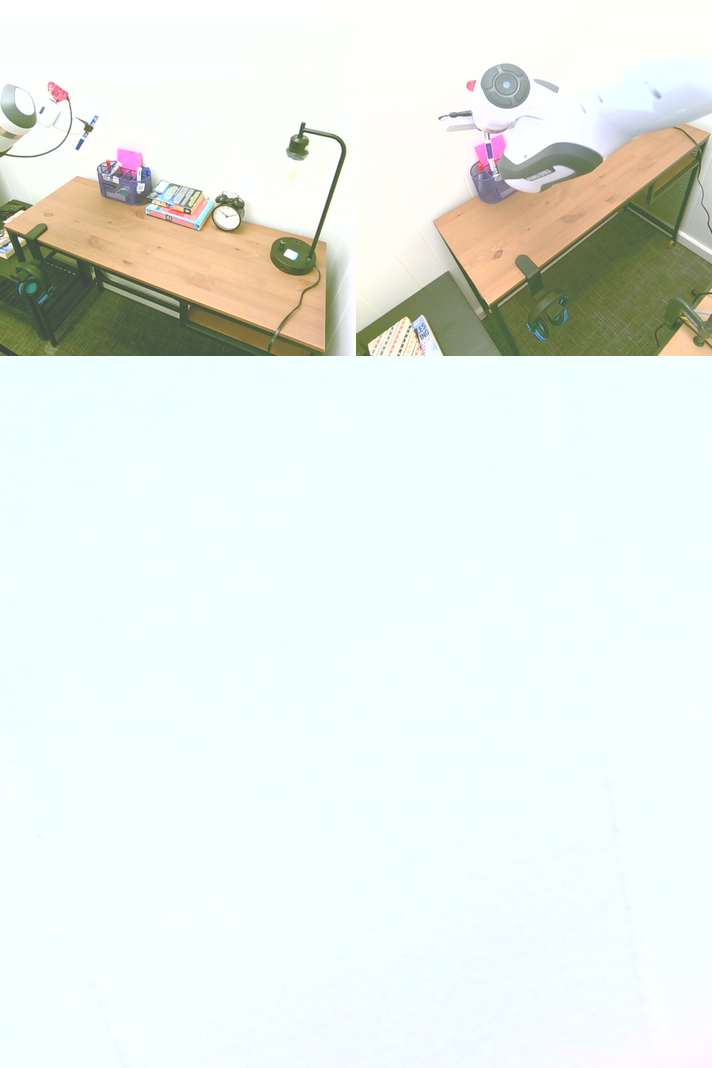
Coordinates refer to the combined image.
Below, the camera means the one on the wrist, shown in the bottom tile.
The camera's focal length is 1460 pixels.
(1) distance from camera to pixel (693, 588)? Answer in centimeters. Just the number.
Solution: 51.8
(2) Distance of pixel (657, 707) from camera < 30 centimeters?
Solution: no
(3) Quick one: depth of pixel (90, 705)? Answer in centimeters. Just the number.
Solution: 47.3
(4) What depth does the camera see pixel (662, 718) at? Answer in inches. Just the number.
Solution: 21.0
